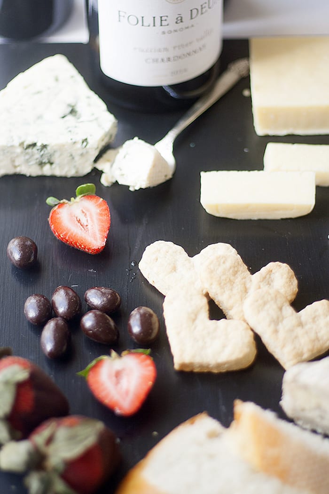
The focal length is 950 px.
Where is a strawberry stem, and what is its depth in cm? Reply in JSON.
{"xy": [78, 195], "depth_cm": 52.1}
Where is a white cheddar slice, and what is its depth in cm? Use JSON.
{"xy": [258, 194], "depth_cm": 52.6}
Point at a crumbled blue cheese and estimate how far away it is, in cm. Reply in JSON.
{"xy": [134, 166], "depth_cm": 54.4}
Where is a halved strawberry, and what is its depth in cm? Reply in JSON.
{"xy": [121, 379], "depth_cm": 44.6}
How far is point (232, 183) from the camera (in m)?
0.531
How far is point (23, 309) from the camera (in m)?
0.493
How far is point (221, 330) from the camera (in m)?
0.468
